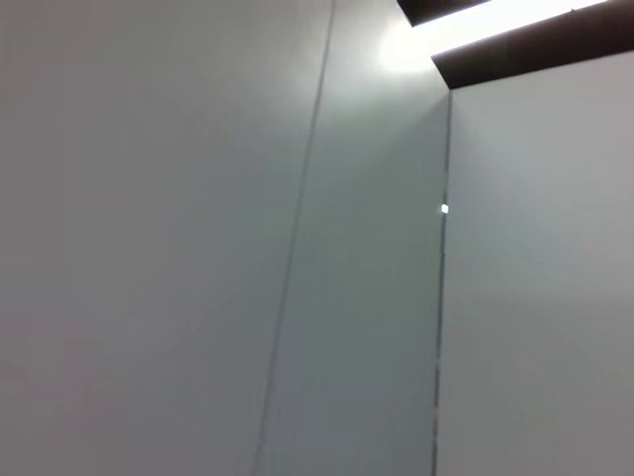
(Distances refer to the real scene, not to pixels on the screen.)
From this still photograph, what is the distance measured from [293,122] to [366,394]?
1.091 ft

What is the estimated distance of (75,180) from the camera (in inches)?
16.93

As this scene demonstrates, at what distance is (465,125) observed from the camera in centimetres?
111.8

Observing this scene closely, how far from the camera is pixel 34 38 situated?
1.364ft

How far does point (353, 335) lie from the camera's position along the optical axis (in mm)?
716

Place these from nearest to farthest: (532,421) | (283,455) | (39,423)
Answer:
(39,423)
(283,455)
(532,421)

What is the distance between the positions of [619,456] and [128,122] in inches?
26.65

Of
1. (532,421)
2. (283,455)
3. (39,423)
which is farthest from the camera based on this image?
(532,421)

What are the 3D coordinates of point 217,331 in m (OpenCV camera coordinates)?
(-0.081, 0.079, 0.524)

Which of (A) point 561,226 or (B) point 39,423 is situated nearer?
(B) point 39,423

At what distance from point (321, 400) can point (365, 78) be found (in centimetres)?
42.7

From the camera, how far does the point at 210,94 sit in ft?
1.786

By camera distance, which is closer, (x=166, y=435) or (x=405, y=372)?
(x=166, y=435)

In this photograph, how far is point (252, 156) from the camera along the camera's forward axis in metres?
0.582

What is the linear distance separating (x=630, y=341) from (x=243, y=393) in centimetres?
53.1

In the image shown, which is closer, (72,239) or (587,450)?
(72,239)

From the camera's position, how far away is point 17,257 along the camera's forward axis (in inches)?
15.54

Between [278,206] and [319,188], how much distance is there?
0.279 ft

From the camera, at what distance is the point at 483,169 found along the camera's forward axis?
1048 millimetres

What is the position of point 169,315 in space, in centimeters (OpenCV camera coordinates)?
(-11.2, 6.0, 48.4)

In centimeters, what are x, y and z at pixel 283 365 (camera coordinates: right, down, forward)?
(-2.6, 12.3, 59.7)

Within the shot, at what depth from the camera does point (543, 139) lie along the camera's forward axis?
1.005m

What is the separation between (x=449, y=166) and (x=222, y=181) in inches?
25.47
